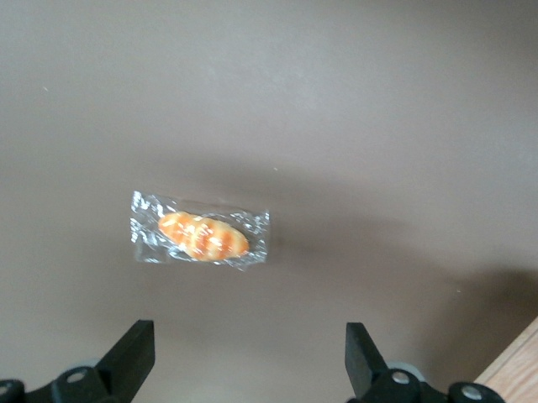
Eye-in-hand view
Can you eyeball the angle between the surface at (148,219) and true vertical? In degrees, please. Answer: 75
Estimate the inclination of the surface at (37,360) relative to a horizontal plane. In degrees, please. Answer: 0
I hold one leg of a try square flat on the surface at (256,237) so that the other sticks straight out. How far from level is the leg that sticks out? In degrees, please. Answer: 78
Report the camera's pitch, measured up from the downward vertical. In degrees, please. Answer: 14
